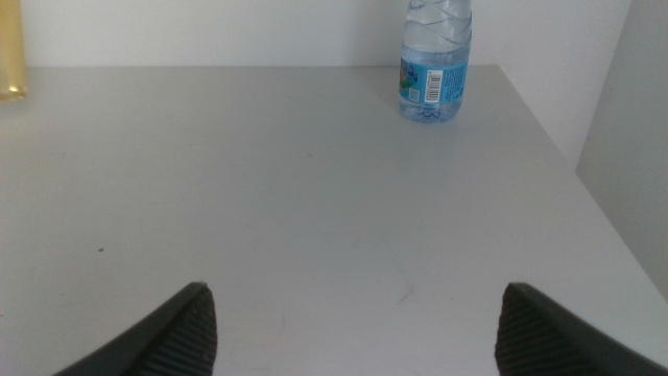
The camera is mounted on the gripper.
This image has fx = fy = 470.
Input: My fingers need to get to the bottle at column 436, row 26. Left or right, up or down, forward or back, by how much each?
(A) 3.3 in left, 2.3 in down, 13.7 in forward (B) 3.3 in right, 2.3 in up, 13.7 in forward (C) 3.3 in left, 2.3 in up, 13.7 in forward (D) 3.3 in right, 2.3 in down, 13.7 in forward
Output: B
